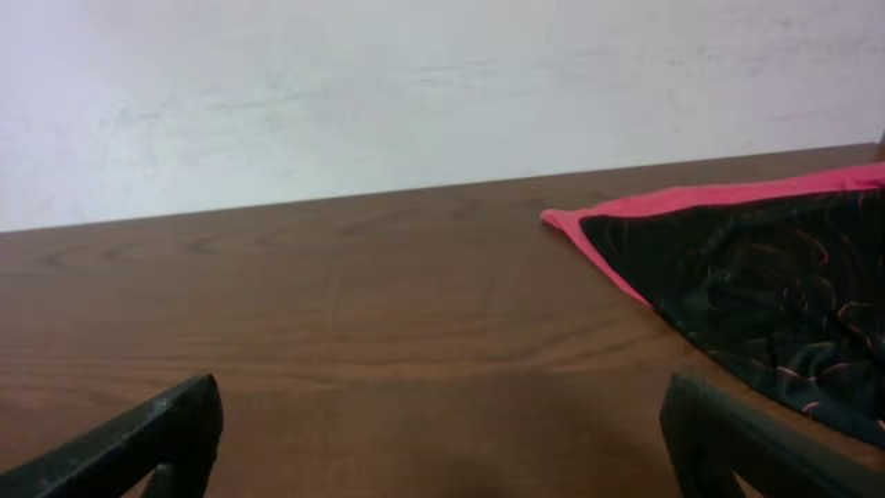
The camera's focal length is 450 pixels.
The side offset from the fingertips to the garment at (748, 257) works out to 270 mm right.
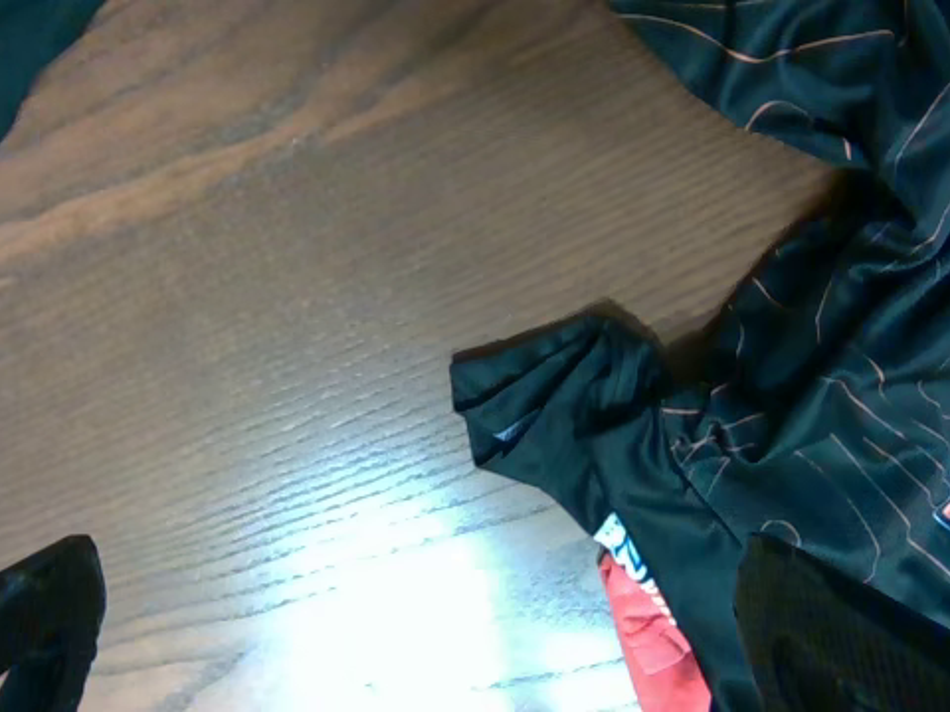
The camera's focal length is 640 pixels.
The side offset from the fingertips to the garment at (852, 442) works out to 148 mm right.
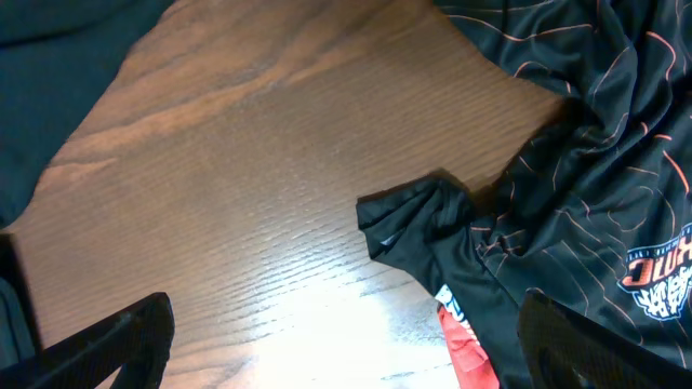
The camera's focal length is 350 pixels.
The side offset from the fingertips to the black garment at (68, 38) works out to 200 mm left.
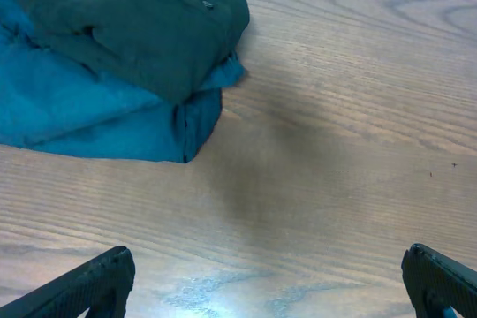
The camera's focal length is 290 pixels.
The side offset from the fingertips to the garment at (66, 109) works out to 202 mm left.
